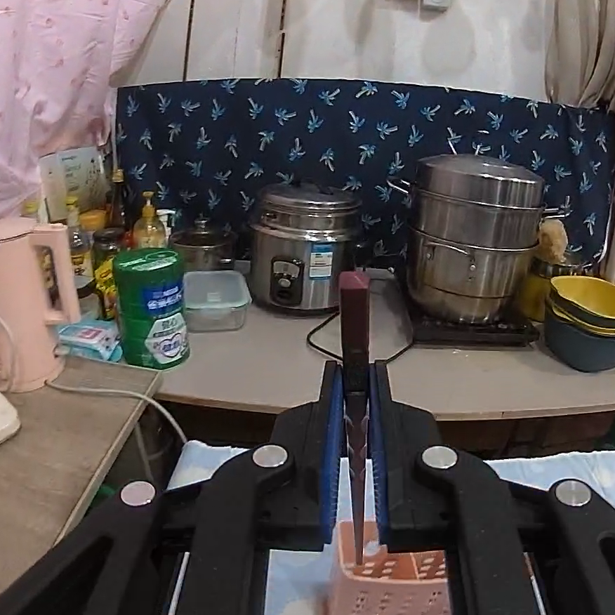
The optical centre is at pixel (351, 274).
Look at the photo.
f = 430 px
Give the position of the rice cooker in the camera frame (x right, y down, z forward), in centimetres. (-10.3, -6.6, 88.0)
